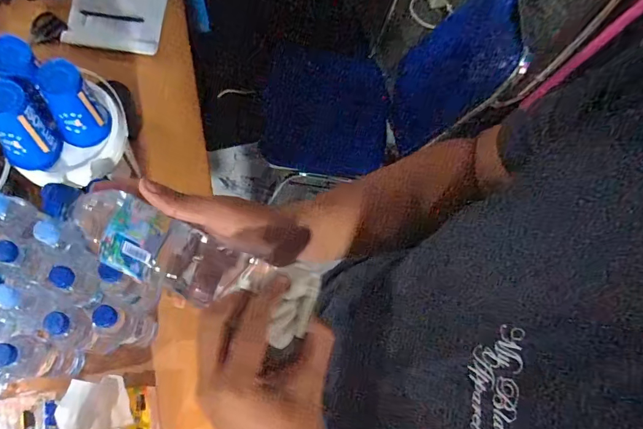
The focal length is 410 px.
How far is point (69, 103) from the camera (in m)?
0.614
